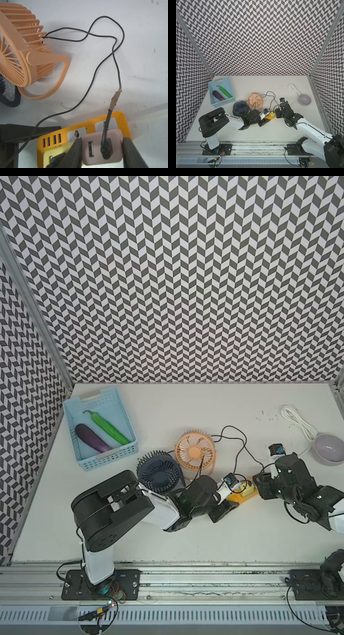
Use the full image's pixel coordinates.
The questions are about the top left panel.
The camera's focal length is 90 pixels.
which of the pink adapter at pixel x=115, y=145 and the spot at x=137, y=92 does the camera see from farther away spot at x=137, y=92
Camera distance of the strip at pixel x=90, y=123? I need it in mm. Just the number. 154
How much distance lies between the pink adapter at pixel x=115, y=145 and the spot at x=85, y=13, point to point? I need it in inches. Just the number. 12.0
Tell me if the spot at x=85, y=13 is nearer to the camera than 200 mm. nope
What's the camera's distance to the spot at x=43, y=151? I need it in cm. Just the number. 16.1
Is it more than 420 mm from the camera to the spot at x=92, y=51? nope
